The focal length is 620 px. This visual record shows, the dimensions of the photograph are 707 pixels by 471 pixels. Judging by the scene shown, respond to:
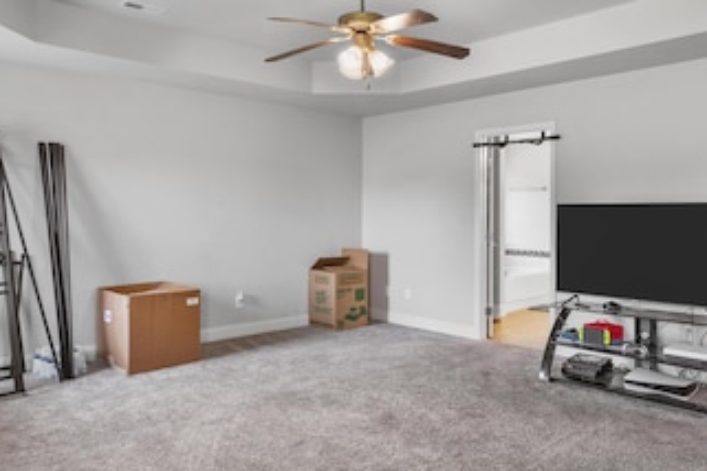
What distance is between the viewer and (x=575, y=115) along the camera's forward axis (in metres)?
5.14

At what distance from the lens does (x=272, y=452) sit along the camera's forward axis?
10.8ft

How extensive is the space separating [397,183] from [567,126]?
209 cm

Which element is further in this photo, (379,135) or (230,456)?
(379,135)

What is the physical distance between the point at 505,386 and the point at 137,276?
10.7 feet

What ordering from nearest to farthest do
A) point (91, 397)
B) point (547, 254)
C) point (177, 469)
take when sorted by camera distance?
1. point (177, 469)
2. point (91, 397)
3. point (547, 254)

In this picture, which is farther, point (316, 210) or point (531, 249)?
point (531, 249)

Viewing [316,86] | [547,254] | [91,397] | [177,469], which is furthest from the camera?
[547,254]

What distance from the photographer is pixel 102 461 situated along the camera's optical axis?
10.6ft

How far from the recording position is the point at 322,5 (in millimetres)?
4231

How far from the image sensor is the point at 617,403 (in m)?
3.96

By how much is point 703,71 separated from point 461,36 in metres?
1.84

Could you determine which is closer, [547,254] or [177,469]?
[177,469]

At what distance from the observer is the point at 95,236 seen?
5299 millimetres

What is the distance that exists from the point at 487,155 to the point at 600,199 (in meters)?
1.27

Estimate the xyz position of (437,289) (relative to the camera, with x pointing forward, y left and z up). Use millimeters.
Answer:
(6372, -882, -542)

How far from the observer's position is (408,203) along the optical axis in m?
6.65

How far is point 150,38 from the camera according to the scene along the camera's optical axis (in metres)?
4.83

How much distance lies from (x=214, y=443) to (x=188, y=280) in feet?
8.79

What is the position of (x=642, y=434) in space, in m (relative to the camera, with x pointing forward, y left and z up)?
(3.43, -1.62, -1.10)

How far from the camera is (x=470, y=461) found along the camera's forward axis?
313 cm

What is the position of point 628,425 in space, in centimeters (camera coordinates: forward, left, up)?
(357, -161, -110)

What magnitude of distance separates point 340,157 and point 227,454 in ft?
13.8
